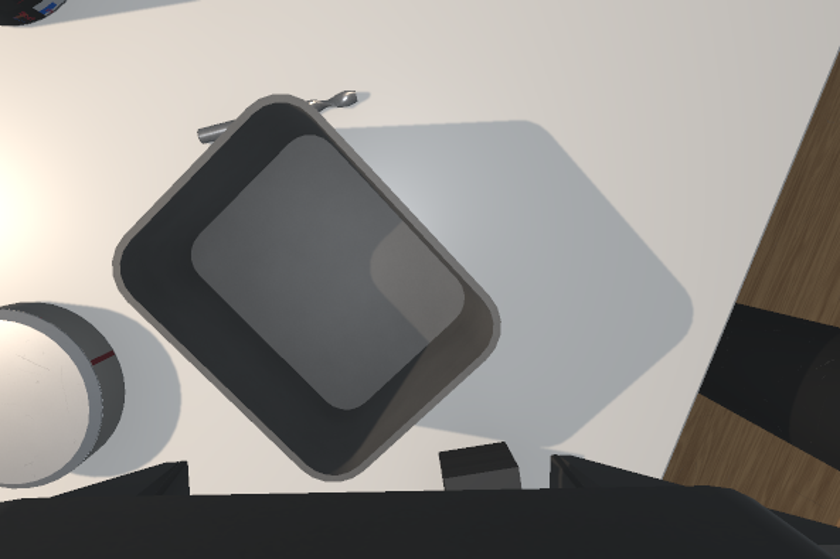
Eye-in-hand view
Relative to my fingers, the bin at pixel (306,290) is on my left.
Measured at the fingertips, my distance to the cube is 18 cm.
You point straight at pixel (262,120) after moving 4 cm to the left and 9 cm up.
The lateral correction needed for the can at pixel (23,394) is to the left.
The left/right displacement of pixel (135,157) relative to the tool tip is 11 cm to the left.
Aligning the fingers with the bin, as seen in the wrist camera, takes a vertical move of 2 cm up.
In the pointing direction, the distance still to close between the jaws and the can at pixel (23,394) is 16 cm.
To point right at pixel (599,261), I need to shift 11 cm to the right and 3 cm up.
